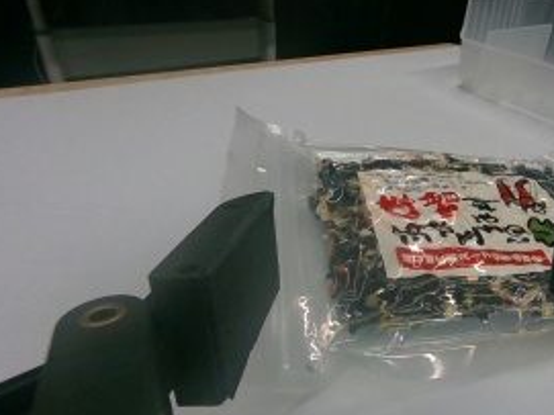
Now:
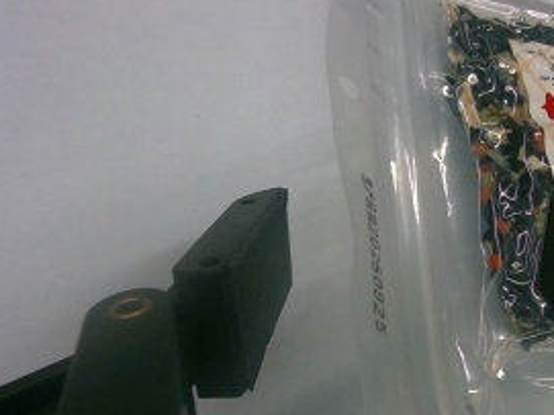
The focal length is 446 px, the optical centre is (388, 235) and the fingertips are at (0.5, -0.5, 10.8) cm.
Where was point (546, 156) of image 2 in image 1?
[373, 227]
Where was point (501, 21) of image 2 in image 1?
[353, 162]
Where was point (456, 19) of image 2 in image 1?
[321, 166]
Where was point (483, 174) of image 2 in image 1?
[329, 243]
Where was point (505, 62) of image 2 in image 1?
[352, 183]
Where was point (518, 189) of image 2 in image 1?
[351, 248]
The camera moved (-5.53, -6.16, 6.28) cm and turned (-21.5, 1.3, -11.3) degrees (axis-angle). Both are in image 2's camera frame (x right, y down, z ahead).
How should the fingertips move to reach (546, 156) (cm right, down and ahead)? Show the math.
Same point in image 1: (373, 227)
Lens distortion: small
Without the rotation = (373, 227) rotated by (21.5, -1.3, 11.3) degrees = (381, 47)
Disparity in x = 381 − 546 = -165 px
Pixels from centre = 381 − 388 = -7 px
Depth = (focal length × move right − pixels from centre × move ahead) ÷ disparity = (446 × (-5.53) − (-7) × 6.28) ÷ (-165) = (-2466.38 − (-43.96)) ÷ (-165) = -2422.42 ÷ (-165) = 14.7 cm
Right of the camera = (x − centre x) × depth ÷ focal length = (546 − 388) × 14.7 ÷ 446 = 5.2 cm
Down from the camera = (y − centre y) × depth ÷ focal length = (156 − 235) × 14.7 ÷ 446 = -2.6 cm
Offset = (right, down, depth) − fingertips = (5.2, -2.6, 14.7) − (0.5, -0.5, 10.8) = (4.7, -2.1, 3.9) cm
If I closed now, would that point be between the fingertips? no
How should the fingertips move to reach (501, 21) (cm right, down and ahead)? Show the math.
Same point in image 1: (353, 162)
Lens distortion: small
Without the rotation = (353, 162) rotated by (21.5, -1.3, 11.3) degrees = (372, -38)
Disparity in x = 372 − 501 = -129 px
Pixels from centre = 372 − 388 = -16 px
Depth = (focal length × move right − pixels from centre × move ahead) ÷ disparity = (446 × (-5.53) − (-16) × 6.28) ÷ (-129) = (-2466.38 − (-100.48)) ÷ (-129) = -2365.9 ÷ (-129) = 18.3 cm
Right of the camera = (x − centre x) × depth ÷ focal length = (501 − 388) × 18.3 ÷ 446 = 4.6 cm
Down from the camera = (y − centre y) × depth ÷ focal length = (21 − 235) × 18.3 ÷ 446 = -8.8 cm
Offset = (right, down, depth) − fingertips = (4.6, -8.8, 18.3) − (0.5, -0.5, 10.8) = (4.1, -8.3, 7.5) cm
If I closed now, would that point be between the fingertips? no
